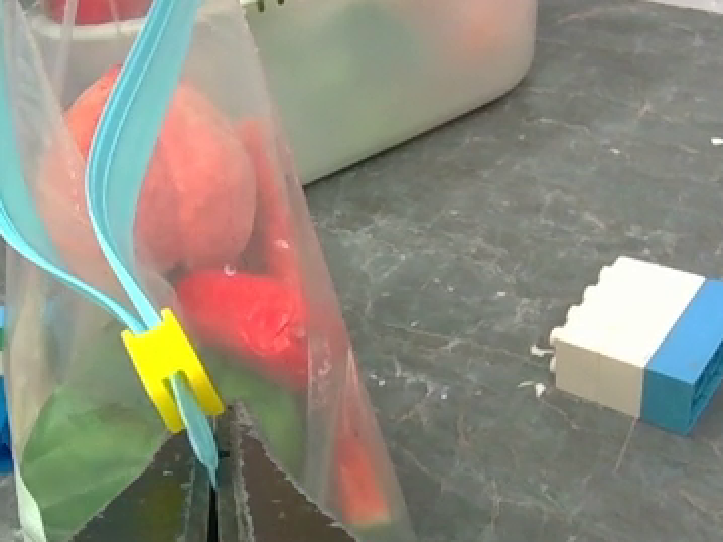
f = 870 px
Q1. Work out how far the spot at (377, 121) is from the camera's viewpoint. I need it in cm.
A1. ~56.2 cm

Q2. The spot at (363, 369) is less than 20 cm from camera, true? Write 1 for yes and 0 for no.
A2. 0

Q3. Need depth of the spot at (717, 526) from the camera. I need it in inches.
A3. ~13.6 in

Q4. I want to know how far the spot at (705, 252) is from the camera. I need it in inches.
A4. ~18.6 in

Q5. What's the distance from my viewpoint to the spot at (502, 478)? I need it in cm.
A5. ~37.3 cm

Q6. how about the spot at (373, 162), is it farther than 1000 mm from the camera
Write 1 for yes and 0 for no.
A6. 0

